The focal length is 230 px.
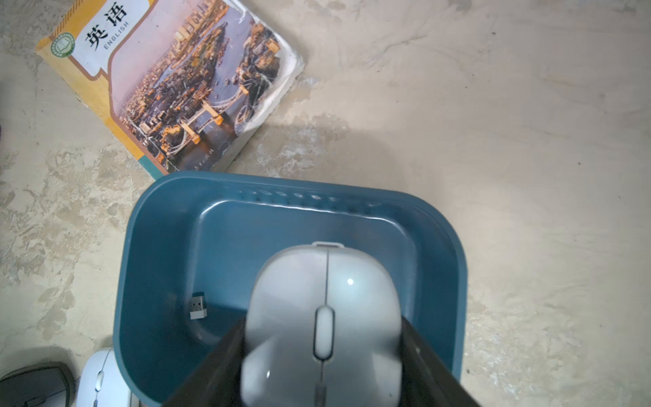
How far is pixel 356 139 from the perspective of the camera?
226 millimetres

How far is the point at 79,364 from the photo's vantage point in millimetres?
250

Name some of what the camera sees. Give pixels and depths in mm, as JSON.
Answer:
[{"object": "storage box", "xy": [158, 246], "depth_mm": 204}, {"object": "grey mouse", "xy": [322, 289], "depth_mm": 78}, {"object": "small USB receiver", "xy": [198, 307], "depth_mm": 228}]

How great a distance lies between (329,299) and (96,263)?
1.025 feet

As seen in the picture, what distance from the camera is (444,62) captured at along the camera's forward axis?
0.720 ft

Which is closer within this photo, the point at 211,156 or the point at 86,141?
the point at 211,156

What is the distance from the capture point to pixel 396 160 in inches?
8.65

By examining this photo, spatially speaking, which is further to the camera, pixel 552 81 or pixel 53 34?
pixel 53 34

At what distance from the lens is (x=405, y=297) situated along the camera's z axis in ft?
0.69

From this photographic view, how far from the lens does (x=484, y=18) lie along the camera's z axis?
0.22 meters

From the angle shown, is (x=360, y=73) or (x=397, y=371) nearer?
(x=397, y=371)

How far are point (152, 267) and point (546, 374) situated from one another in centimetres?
35.0

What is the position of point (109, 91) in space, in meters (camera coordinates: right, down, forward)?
(-0.237, -0.114, 0.254)

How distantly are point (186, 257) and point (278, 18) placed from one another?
0.827ft

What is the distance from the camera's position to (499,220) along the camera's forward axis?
8.09 inches

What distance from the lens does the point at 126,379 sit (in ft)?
0.56

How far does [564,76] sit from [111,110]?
45.3 centimetres

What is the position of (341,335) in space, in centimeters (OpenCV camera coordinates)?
(0.7, 4.1, 7.5)
